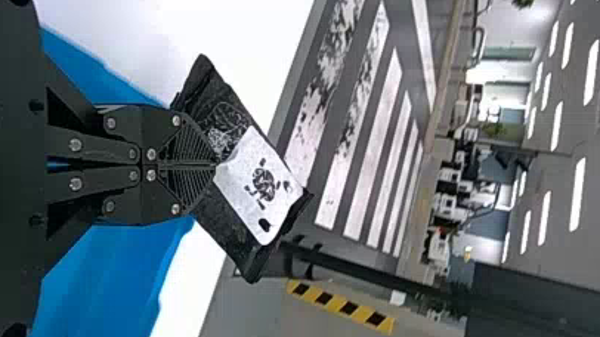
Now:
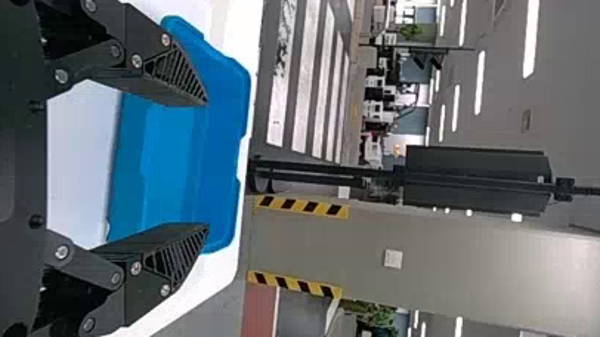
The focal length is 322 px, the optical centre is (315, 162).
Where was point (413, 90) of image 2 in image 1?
[492, 190]
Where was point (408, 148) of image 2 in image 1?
[478, 265]
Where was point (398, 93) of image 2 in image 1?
[474, 191]
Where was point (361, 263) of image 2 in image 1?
out of view
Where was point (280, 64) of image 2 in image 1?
[344, 143]
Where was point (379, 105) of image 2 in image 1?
[451, 200]
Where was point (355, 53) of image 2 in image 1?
[430, 144]
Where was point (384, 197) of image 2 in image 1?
[447, 306]
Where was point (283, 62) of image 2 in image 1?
[347, 142]
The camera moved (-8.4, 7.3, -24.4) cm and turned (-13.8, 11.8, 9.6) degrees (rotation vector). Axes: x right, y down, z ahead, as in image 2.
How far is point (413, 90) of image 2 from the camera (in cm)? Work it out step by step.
In image 1: (492, 190)
Lens distortion: small
Without the rotation = (492, 190) rotated by (13.8, -11.8, -9.6) degrees = (411, 90)
Disparity in x = 411 - 413 = -2 px, too small to triangulate
Depth by eye ≈ 839.2 cm
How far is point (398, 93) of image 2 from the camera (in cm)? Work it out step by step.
In image 1: (474, 191)
Lens distortion: small
Without the rotation = (474, 191) rotated by (13.8, -11.8, -9.6) degrees = (396, 94)
Disparity in x = 396 - 398 = -2 px, too small to triangulate
Depth by eye ≈ 842.0 cm
